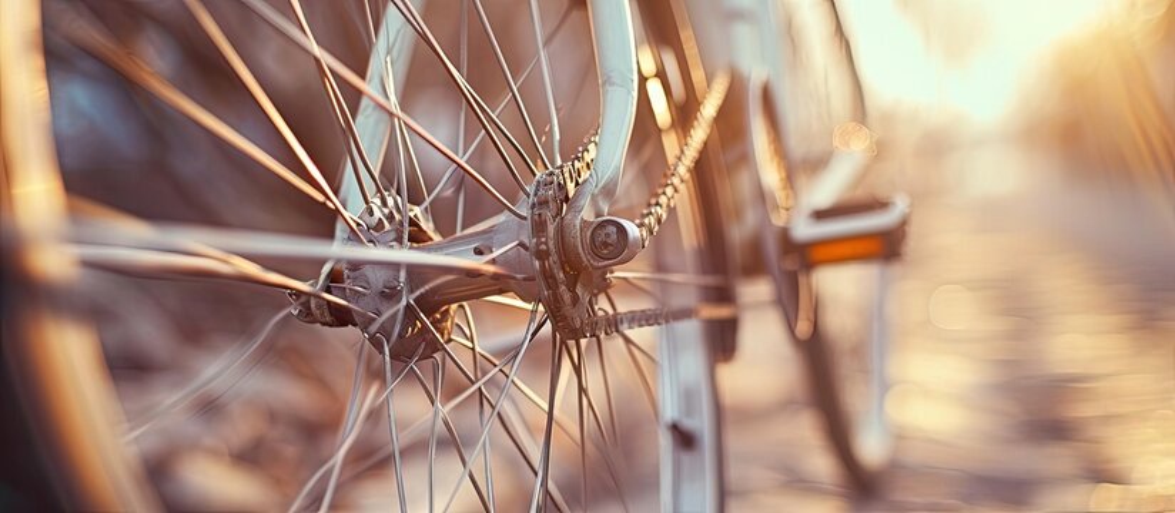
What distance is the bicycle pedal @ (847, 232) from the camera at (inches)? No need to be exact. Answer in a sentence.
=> The distance from the camera to the bicycle pedal @ (847, 232) is 43 inches.
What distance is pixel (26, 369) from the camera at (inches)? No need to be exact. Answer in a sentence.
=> The distance from the camera to pixel (26, 369) is 22 inches.
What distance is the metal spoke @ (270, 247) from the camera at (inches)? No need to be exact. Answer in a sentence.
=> The distance from the camera to the metal spoke @ (270, 247) is 25 inches.
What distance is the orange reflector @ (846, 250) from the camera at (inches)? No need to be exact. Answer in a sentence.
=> The distance from the camera to the orange reflector @ (846, 250) is 43 inches.
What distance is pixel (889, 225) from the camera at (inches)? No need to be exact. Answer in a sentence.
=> The distance from the camera to pixel (889, 225) is 43 inches.
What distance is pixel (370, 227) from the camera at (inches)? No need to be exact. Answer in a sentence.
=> The distance from the camera to pixel (370, 227) is 32 inches.
